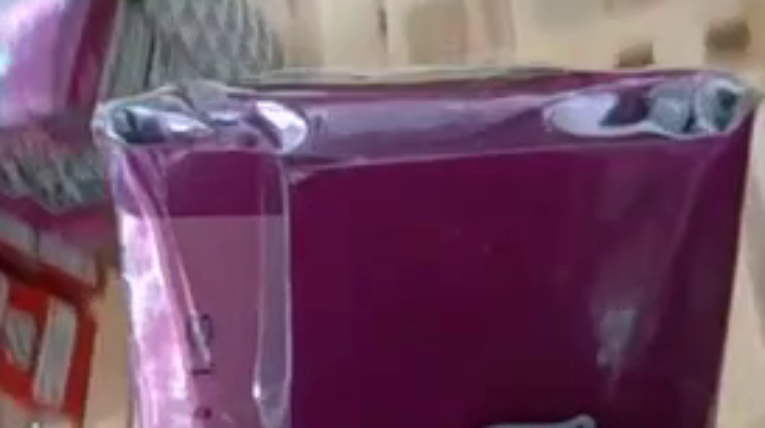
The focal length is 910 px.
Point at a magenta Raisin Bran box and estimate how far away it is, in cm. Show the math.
Pixel: (474, 334)
Opposite edges: (138, 423), (713, 423)
Apparent size = 713 - 138 = 575 px
Physical size ≈ 3.8 cm
Distance = focal length * physical size / apparent size = 910 * 3.8 / 575 = 6.0 cm
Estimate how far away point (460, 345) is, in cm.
5.6
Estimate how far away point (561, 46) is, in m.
0.306
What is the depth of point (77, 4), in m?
0.228
